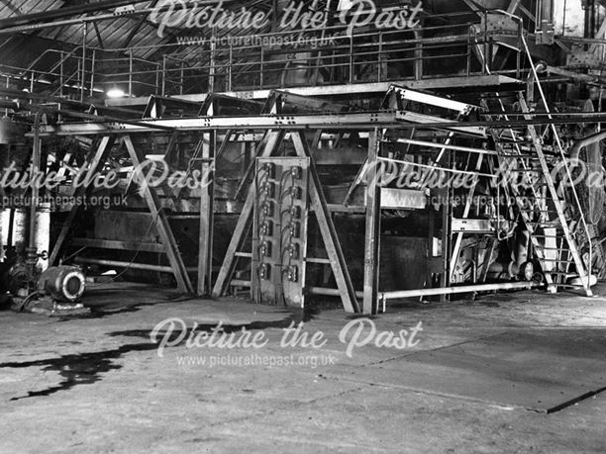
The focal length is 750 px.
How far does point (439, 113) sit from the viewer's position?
13653 millimetres

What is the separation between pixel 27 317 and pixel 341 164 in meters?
5.97

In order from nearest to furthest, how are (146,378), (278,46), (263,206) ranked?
(146,378) < (263,206) < (278,46)

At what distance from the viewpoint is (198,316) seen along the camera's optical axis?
1095cm

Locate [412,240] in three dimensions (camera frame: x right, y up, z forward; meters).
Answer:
(1.94, -0.24, 13.31)

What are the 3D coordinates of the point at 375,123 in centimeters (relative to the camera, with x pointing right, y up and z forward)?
(108, 155, 1103)

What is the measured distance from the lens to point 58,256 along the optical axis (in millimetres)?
14831

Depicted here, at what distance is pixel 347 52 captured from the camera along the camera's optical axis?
18.6 meters

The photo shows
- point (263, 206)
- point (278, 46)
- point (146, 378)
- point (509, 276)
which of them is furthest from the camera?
point (278, 46)

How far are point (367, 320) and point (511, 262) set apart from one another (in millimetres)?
6033

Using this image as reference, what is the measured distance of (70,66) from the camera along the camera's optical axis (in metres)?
23.3

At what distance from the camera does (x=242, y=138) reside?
14436mm

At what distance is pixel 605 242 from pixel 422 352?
12.6 m

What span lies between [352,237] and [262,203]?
1.97 metres

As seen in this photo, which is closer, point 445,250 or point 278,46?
point 445,250

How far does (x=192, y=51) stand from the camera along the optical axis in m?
21.7

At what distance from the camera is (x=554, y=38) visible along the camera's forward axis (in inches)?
558

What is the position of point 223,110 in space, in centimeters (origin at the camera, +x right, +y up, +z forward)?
(-160, 234, 1481)

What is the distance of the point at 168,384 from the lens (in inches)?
274

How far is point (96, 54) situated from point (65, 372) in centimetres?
1857

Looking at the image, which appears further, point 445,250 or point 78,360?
point 445,250

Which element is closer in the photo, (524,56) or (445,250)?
(445,250)

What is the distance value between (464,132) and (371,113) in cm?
268
